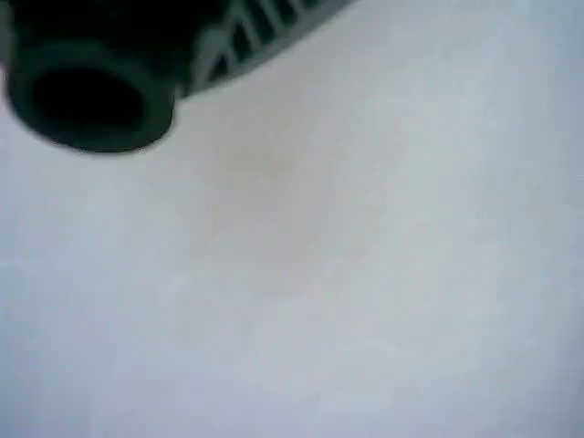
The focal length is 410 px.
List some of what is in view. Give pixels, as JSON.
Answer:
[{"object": "sleeve", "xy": [87, 96]}]

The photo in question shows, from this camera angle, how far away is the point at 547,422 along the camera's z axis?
0.21m
